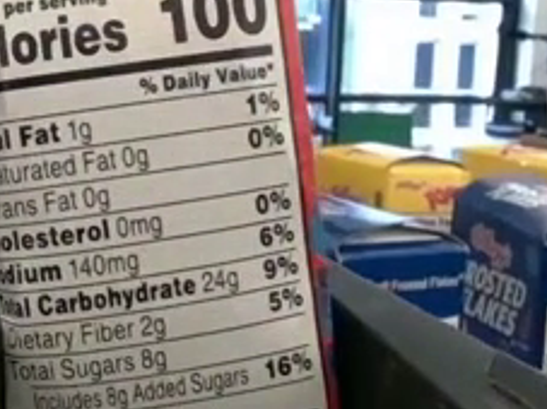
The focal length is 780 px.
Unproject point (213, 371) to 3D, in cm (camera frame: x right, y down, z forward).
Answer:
(-0.6, 1.7, 8.1)

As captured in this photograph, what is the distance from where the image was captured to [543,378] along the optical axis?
7.5 centimetres

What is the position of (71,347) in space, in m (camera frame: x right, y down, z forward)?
(-0.020, 0.015, 0.077)

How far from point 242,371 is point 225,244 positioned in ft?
0.043

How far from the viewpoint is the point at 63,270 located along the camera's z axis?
0.251ft

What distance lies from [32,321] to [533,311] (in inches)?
7.82

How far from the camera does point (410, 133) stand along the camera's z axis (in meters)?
5.209

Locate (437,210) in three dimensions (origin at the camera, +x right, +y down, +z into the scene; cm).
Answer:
(7.0, 0.2, 37.3)

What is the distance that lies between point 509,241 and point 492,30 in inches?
203.37

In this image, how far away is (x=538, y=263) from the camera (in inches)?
9.78

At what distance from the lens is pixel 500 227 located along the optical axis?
27.2 centimetres

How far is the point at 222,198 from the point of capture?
8.0cm

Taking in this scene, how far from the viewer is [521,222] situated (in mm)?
262

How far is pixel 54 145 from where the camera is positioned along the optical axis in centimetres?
7.5

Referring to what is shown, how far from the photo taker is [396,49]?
16.751 ft

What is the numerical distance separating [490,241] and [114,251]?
8.56 inches

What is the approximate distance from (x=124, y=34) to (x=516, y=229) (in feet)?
0.681
